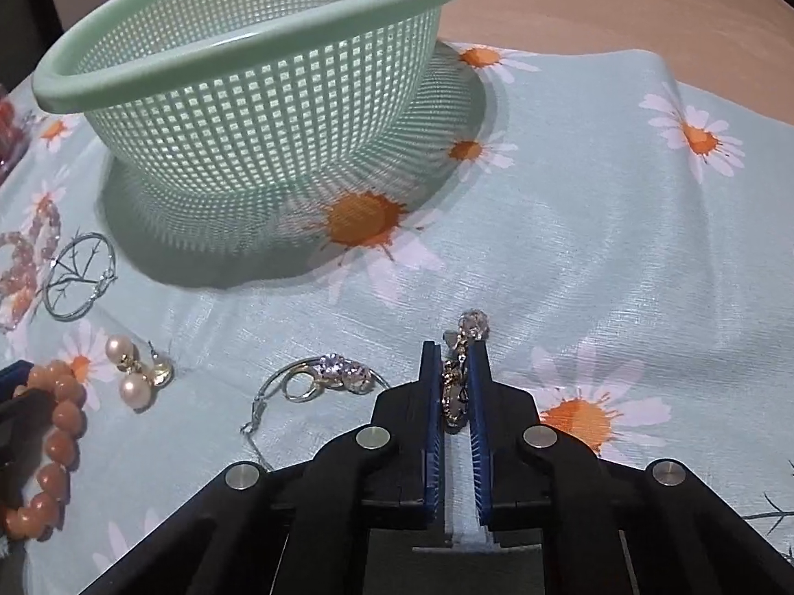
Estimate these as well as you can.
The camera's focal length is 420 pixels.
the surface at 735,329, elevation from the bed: 0 cm
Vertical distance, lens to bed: 11 cm
